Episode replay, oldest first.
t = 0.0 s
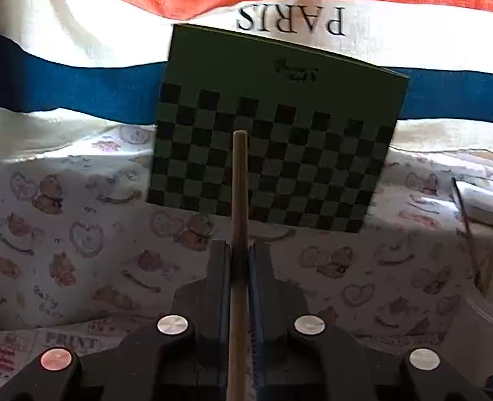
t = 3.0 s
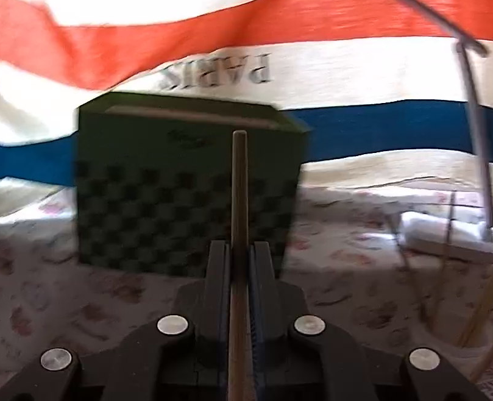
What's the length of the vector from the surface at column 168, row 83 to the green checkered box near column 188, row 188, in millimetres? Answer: 168
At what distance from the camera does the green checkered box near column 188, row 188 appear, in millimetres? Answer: 274
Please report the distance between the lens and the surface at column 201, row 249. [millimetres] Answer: 296
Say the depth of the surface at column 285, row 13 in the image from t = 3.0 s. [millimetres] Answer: 389
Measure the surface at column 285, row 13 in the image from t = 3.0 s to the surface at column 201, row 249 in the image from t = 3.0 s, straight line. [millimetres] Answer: 281
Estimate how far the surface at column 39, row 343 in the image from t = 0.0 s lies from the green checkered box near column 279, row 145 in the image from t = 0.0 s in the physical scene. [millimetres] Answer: 288
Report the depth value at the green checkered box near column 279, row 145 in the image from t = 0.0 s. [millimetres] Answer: 260
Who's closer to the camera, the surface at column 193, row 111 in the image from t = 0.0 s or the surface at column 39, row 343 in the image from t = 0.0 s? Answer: surface at column 193, row 111 in the image from t = 0.0 s
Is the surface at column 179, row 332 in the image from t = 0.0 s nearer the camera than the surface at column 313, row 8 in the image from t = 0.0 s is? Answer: Yes
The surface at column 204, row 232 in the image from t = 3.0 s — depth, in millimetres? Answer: 290
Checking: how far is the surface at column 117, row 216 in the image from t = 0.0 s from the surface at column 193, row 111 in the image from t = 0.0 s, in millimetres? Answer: 115
